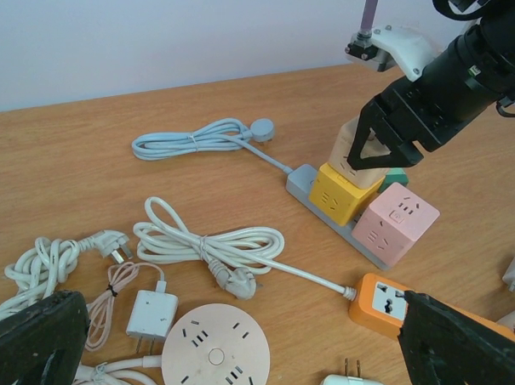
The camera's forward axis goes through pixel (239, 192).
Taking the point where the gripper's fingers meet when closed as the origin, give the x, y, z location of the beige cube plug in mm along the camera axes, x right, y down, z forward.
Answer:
(132, -49, 264)
